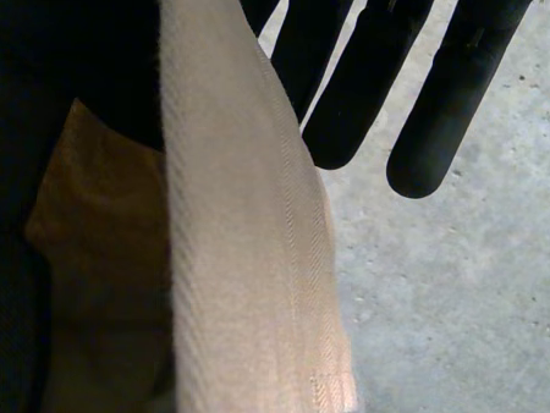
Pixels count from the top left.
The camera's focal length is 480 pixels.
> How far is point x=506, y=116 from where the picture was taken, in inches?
24.7 in
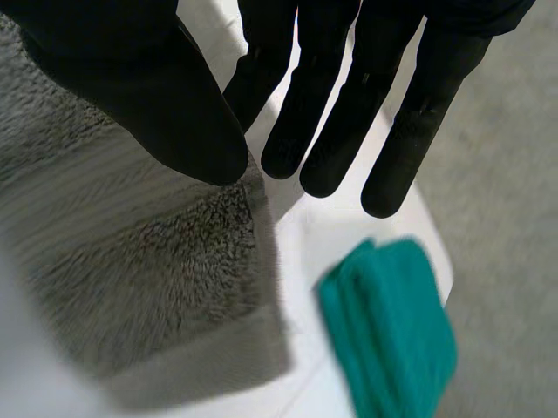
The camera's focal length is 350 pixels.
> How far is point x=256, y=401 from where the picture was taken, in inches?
9.4 in
